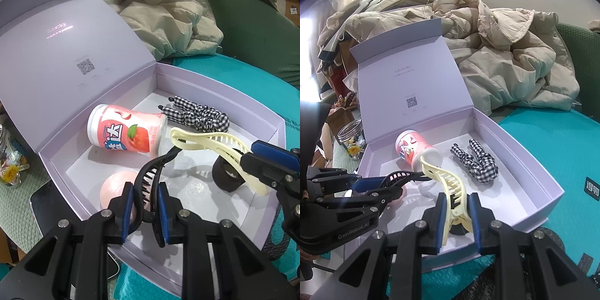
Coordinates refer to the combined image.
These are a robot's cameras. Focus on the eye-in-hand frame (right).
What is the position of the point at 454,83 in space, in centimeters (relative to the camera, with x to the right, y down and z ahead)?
(0.9, -13.4, 26.5)

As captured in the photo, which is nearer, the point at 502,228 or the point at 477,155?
the point at 502,228

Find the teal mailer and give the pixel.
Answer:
(597, 161)

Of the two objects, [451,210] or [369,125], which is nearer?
[451,210]

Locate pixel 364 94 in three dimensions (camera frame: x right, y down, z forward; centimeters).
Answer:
(-18.7, -12.3, 25.2)

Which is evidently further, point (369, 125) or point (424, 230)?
point (369, 125)

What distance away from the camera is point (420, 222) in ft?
0.25

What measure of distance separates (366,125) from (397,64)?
0.15m

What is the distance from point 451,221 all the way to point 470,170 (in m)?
0.10

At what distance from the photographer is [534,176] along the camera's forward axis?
5.31 inches

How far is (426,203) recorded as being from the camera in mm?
183

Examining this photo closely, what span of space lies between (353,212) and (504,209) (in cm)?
16.0

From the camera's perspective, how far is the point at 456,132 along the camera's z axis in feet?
0.94

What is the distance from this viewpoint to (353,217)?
0.09 metres

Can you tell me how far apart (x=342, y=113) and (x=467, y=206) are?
1.581 ft

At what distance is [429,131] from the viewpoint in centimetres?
27.1

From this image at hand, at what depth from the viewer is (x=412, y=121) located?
0.836 ft

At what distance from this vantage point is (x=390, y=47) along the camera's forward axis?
260 mm
